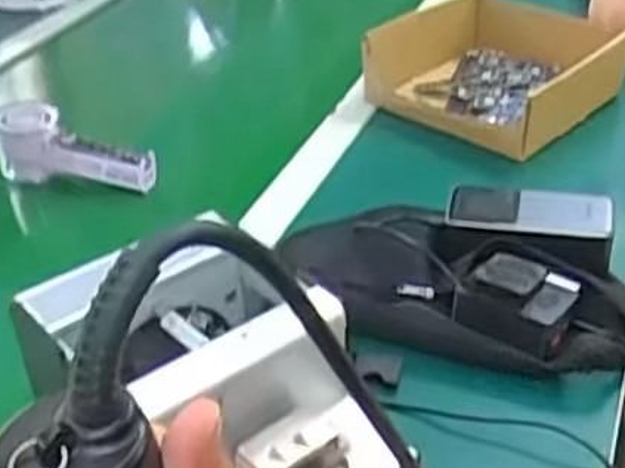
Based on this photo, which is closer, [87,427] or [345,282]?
[87,427]

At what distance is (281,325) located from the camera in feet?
1.544

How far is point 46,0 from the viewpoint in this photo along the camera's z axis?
1.413 meters

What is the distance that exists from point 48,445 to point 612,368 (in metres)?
0.493

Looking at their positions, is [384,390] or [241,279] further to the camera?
[384,390]

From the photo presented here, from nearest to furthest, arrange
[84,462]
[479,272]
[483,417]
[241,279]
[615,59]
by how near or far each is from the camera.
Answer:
[84,462], [241,279], [483,417], [479,272], [615,59]

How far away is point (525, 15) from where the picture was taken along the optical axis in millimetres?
1018

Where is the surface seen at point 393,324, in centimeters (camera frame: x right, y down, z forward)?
(6.0, 6.6, 67.0)

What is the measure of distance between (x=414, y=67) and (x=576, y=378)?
0.527m

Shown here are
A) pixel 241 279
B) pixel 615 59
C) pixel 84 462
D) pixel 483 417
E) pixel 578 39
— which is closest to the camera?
pixel 84 462

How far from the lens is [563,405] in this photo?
0.602 meters

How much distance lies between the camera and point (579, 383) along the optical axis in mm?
619

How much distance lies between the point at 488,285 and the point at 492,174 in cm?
26.4

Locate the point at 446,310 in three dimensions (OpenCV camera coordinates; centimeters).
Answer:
(10.0, 5.7, 67.4)

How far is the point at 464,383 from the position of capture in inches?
24.81

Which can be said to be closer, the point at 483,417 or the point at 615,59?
the point at 483,417

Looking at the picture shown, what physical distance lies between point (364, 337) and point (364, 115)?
1.259 ft

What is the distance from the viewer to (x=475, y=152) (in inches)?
35.75

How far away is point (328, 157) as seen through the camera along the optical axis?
0.991 metres

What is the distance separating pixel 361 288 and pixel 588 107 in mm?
394

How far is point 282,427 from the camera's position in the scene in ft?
1.511

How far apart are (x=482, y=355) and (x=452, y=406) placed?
0.050m

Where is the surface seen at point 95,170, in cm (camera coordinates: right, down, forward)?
(-20.3, -5.9, 89.7)
